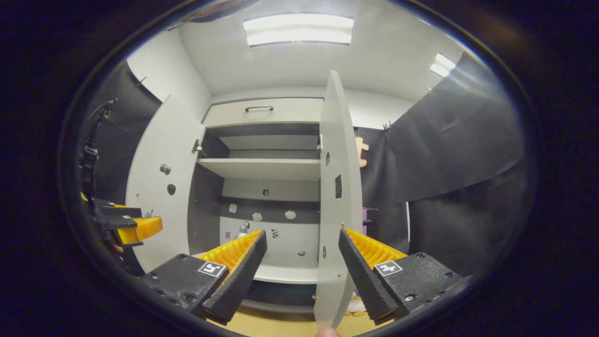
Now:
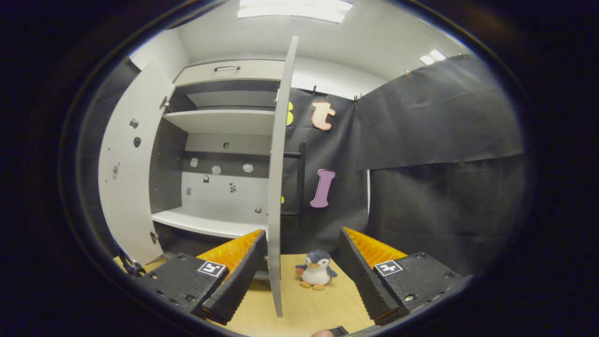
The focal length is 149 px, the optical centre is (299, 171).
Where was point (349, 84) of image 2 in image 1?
[378, 112]
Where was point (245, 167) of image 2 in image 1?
[287, 214]
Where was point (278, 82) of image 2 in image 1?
[316, 125]
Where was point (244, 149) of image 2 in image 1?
[286, 196]
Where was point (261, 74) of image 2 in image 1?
[297, 116]
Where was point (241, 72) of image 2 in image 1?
[275, 114]
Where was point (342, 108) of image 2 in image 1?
[374, 141]
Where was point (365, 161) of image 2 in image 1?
[404, 193]
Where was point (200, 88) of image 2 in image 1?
[232, 131]
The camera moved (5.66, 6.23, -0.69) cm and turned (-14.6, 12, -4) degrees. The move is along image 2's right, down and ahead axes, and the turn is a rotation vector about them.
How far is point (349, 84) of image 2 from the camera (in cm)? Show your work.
Match in image 1: (378, 112)
Lens distortion: too large to triangulate
Depth by eye ~ 136.8 cm
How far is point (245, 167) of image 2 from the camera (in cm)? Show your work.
Match in image 1: (287, 214)
Lens distortion: too large to triangulate
Depth by eye ~ 68.2 cm
